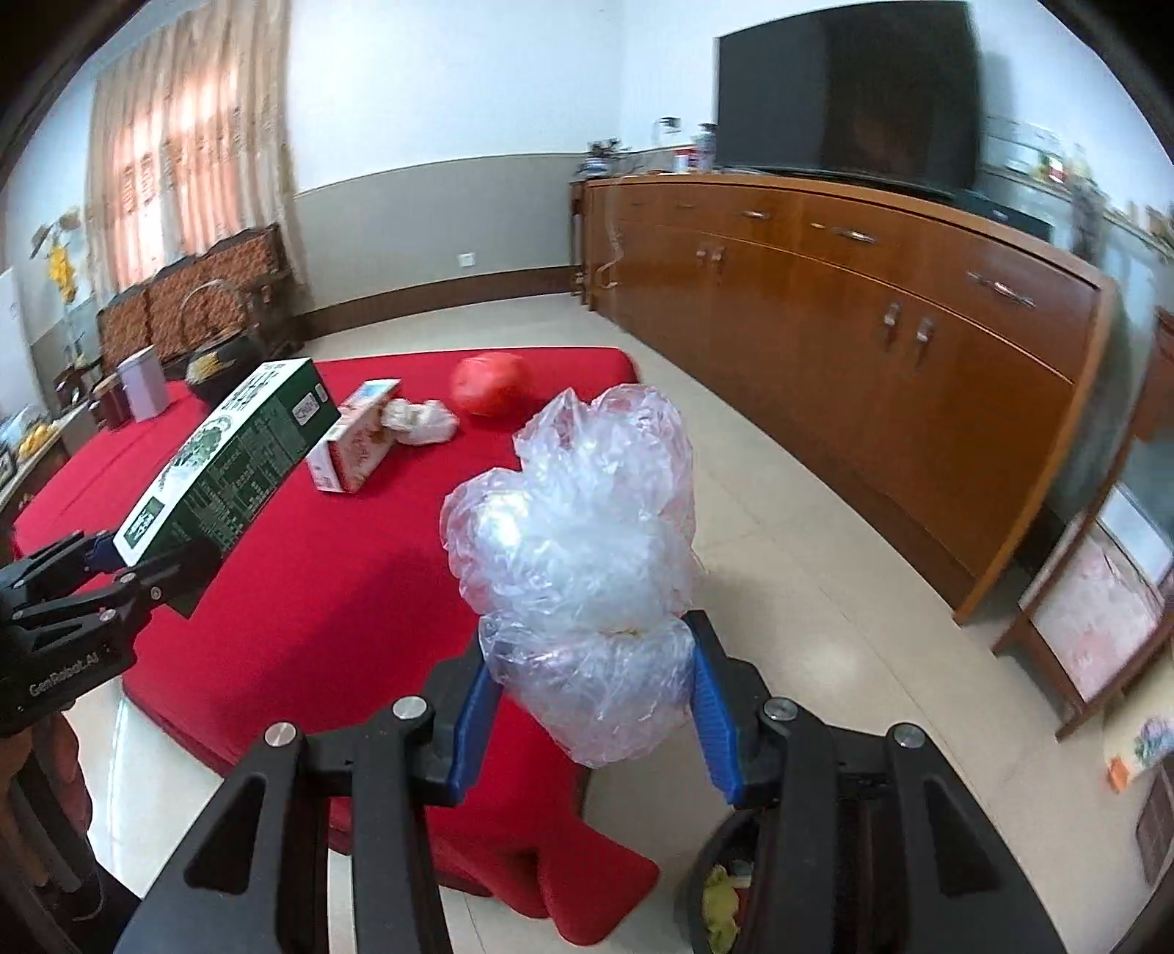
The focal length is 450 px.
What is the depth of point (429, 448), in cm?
36.2
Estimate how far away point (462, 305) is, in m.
2.578
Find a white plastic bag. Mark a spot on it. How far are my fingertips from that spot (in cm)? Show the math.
Where the fingertips would meet: pixel (594, 632), depth ≈ 12.9 cm
White plastic bag: pixel (572, 558), depth ≈ 9.4 cm
Ahead = object depth − fingertip depth = 9.4 − 12.9 = -3.5 cm
Right of the fingertips ≈ -0.5 cm
Down from the fingertips ≈ -2.6 cm
Straight-line distance = √(ahead² + right² + down²) = √((-3.5)² + (-0.5)² + (-2.6)²) = 4.4 cm
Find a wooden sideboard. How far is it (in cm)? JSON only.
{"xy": [919, 349], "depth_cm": 69.4}
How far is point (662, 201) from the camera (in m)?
1.388
